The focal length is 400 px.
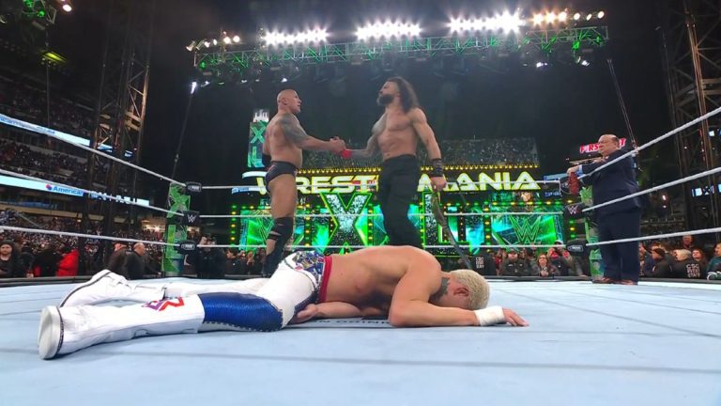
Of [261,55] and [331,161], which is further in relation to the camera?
[331,161]

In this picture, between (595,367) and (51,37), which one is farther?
(51,37)

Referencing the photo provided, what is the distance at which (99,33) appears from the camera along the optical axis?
11016mm

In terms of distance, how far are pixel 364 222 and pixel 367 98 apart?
366 cm

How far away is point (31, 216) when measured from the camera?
53.8 ft

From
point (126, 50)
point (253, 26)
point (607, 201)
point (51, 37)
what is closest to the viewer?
point (607, 201)

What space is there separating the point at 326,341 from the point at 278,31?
29.3 feet

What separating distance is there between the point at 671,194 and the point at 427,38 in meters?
11.1

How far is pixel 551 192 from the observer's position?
12.2 metres

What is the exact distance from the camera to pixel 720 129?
6785mm

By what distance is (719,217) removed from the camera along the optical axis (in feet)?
19.9

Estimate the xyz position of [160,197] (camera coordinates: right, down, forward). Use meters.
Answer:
(-8.37, -0.22, 16.62)

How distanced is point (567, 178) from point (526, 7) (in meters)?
6.31

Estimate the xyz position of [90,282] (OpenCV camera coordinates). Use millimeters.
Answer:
(-1015, 298, 1496)

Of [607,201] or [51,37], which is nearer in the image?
[607,201]

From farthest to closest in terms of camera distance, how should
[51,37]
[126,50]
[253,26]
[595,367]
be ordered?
[51,37] → [253,26] → [126,50] → [595,367]

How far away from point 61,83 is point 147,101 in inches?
292

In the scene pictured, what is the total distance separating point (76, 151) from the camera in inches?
725

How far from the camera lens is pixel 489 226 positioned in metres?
11.5

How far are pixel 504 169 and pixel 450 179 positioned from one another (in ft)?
5.96

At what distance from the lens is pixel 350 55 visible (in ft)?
30.0

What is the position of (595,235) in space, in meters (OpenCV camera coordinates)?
(2.11, 0.29, 3.56)

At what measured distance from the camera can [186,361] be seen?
866mm
